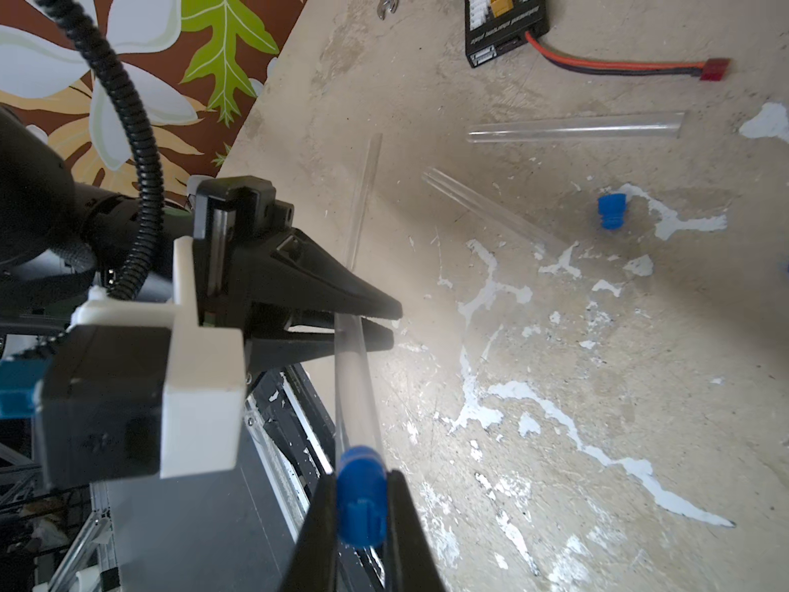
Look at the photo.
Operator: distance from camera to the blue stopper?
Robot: 0.081 m
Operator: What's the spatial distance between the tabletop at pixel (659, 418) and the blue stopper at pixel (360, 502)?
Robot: 0.231 m
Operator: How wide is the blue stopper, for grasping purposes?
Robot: 0.012 m
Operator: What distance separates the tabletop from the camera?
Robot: 0.211 m
